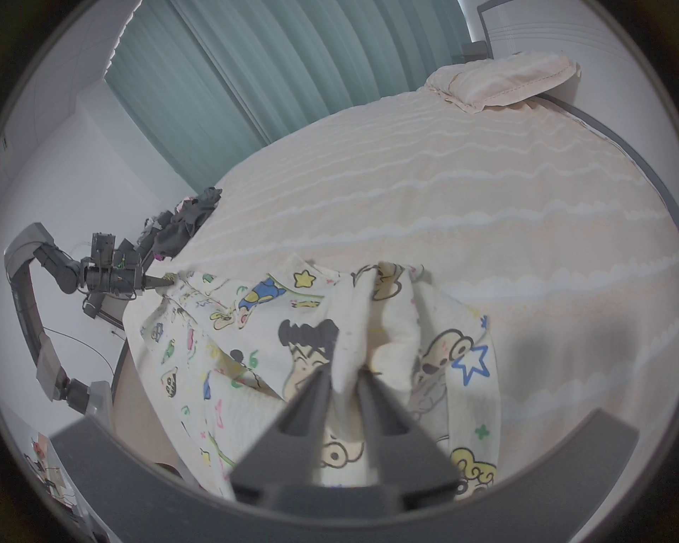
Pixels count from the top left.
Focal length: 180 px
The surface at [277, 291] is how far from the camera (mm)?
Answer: Roughly 163 mm from the viewpoint.
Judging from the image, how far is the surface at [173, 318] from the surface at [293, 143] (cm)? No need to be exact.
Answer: Roughly 85 cm in a straight line.
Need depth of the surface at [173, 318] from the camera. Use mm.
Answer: Maybe 250 mm.
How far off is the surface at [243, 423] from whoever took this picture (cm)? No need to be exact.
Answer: About 9 cm.
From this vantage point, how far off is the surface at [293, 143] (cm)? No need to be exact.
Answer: Depth: 74 cm.
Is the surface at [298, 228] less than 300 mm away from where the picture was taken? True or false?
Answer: true
